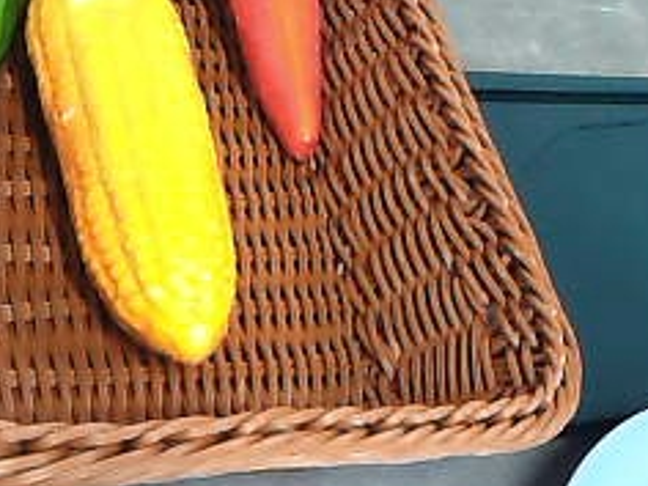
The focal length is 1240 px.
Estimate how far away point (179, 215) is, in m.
0.341
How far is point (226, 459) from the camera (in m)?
0.300
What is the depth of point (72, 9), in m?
0.364
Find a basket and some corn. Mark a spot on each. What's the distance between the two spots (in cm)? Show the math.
Basket: pixel (399, 330), depth ≈ 39.7 cm
Corn: pixel (124, 102), depth ≈ 35.3 cm
Gap in the image plane ≈ 9.8 cm
Depth gap = 39.7 − 35.3 = 4.4 cm
Total distance = √(gap in the image plane² + depth gap²) = √(9.8² + 4.4²) = 10.7 cm
